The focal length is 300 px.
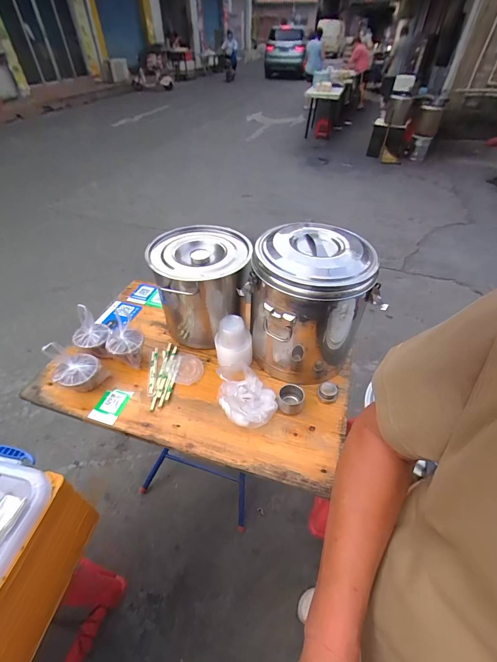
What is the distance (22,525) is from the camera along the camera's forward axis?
0.620 metres

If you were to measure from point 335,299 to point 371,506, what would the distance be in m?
0.450

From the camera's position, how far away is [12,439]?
1521 mm

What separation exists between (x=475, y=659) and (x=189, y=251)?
3.079 ft

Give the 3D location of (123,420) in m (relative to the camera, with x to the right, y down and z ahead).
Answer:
(-0.346, 0.250, 0.838)

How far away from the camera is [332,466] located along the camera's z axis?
752mm

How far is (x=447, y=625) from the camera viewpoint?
0.828 feet

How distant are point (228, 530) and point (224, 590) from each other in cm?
19.2

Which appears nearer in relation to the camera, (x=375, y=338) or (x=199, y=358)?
(x=199, y=358)

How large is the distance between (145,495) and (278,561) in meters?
0.635

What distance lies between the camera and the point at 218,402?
881mm

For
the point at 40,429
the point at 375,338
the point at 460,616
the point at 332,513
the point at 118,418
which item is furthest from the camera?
the point at 375,338

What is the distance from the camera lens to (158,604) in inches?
44.17

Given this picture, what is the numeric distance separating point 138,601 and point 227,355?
1019 millimetres

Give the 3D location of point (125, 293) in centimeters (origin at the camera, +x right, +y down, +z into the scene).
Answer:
(-50.9, -15.5, 125.2)

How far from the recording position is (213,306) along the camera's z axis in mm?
957

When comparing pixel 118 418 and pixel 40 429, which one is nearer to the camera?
pixel 118 418

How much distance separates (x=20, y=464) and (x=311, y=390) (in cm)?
76.7

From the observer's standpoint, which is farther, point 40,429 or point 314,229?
point 40,429

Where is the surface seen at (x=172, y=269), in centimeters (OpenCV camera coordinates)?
(-21.4, -17.4, 85.1)

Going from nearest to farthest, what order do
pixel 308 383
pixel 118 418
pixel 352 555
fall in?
pixel 352 555
pixel 118 418
pixel 308 383

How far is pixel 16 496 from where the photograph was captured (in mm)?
650

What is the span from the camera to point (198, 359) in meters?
0.999
